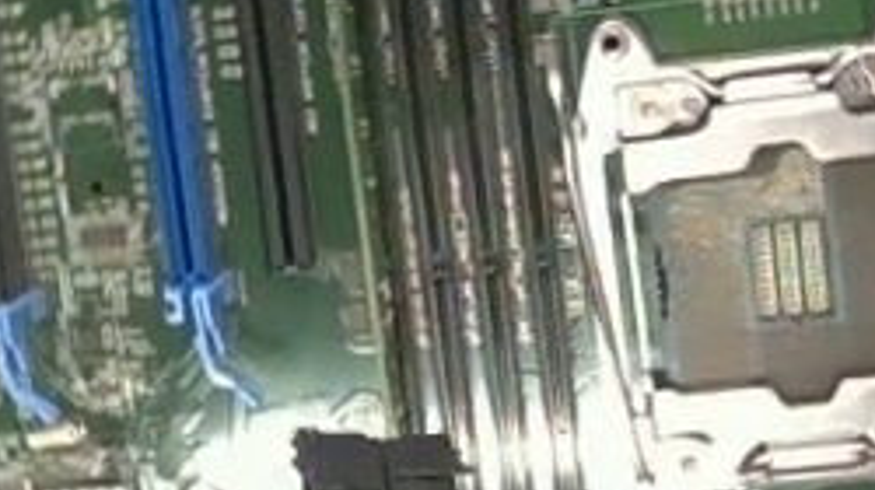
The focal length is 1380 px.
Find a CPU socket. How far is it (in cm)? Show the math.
Position in the image: (810, 320)
Edge pixels: (776, 54), (822, 482)
Apparent size = √((822 - 776)² + (482 - 54)²) = 430 px
Actual size ≈ 8.4 cm
Distance = focal length · actual size / apparent size = 1380 · 8.4 / 430 = 27.0 cm
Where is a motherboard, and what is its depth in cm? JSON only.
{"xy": [656, 40], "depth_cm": 26.8}
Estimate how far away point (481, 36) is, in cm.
27.2
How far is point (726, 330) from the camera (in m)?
0.267
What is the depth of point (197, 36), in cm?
27.9
